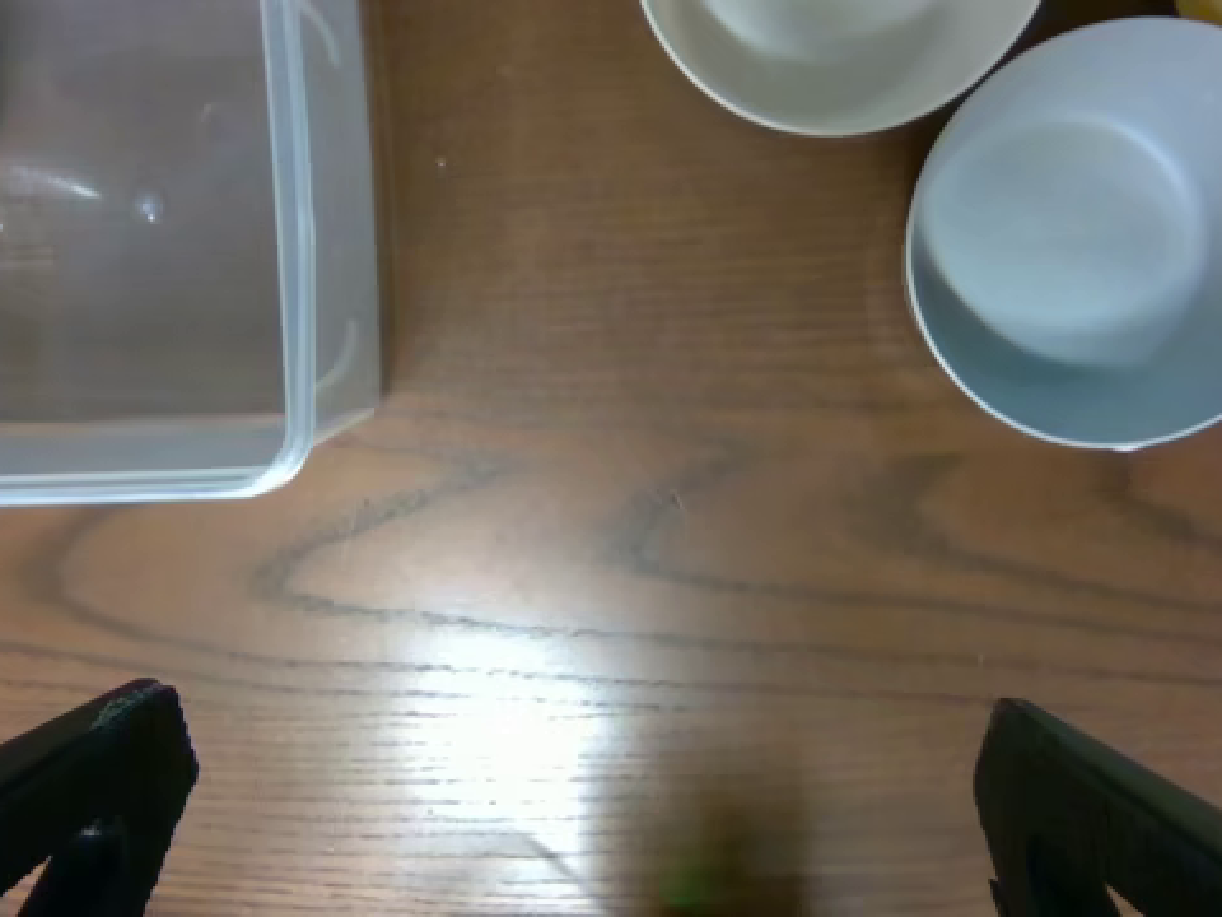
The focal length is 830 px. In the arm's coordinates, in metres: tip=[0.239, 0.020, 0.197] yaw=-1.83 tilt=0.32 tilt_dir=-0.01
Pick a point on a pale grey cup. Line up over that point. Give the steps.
Pale grey cup: at (1129, 230)
Where the gripper would land: (621, 483)
Error right in the image ≈ 0.168 m
Error up in the image ≈ 0.089 m
Image right, in the arm's axes = (cos(yaw), sin(yaw)) = (cos(-1.83), sin(-1.83)) = (-0.256, -0.967)
Image up, in the arm's axes = (-sin(yaw), cos(yaw)) = (0.967, -0.256)
Move = error right × image right + error up × image up = 0.168 × (-0.256, -0.967) + 0.089 × (0.967, -0.256) = (0.043, -0.185) m
New position = tip + move = (0.239, 0.020) + (0.043, -0.185) = (0.282, -0.165) m
Distance to move = √(0.043² + (-0.185)²) = 0.190 m
Lined up before moving (within 0.02 m)? 0.190 ≥ 0.02, so no
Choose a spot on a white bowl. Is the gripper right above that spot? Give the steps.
White bowl: at (828, 67)
Where the gripper would land: (621, 483)
Error right in the image ≈ 0.068 m
Error up in the image ≈ 0.142 m
Image right, in the arm's axes = (cos(yaw), sin(yaw)) = (cos(-1.83), sin(-1.83)) = (-0.256, -0.967)
Image up, in the arm's axes = (-sin(yaw), cos(yaw)) = (0.967, -0.256)
Move = error right × image right + error up × image up = 0.068 × (-0.256, -0.967) + 0.142 × (0.967, -0.256) = (0.120, -0.102) m
New position = tip + move = (0.239, 0.020) + (0.120, -0.102) = (0.359, -0.082) m
Distance to move = √(0.120² + (-0.102)²) = 0.157 m
Lined up (within 0.02 m)? 0.157 ≥ 0.02, so no
